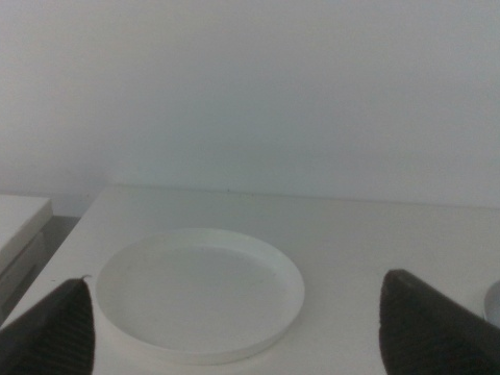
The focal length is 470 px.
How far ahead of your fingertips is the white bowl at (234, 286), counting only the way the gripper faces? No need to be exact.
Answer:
28 centimetres
